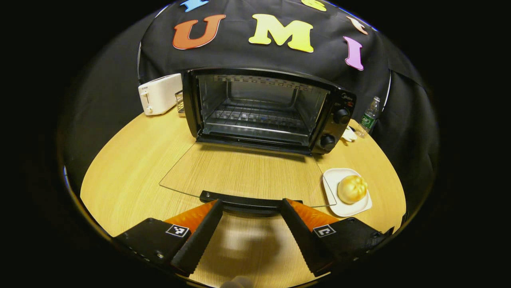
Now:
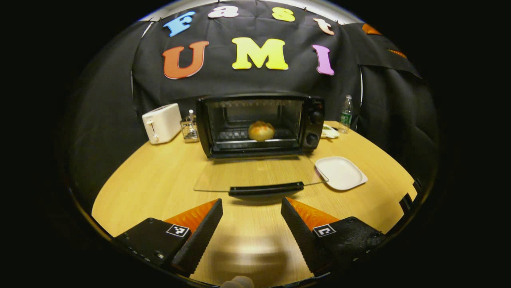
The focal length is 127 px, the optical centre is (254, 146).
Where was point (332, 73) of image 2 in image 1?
[361, 68]
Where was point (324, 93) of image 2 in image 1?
[349, 86]
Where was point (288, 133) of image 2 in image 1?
[300, 124]
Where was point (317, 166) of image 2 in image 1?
[324, 177]
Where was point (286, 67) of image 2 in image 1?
[311, 50]
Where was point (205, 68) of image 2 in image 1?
[218, 40]
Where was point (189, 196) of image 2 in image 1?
[164, 188]
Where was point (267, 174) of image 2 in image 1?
[261, 175]
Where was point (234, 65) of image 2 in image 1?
[251, 39]
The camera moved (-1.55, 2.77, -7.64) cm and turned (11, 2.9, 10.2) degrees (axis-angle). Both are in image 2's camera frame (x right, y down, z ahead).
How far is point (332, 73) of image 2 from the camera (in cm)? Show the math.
Match in image 1: (361, 68)
Lens distortion: too large to triangulate
Depth by eye ≈ 59.5 cm
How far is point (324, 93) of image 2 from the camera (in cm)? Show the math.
Match in image 1: (349, 86)
Lens distortion: too large to triangulate
Depth by eye ≈ 66.3 cm
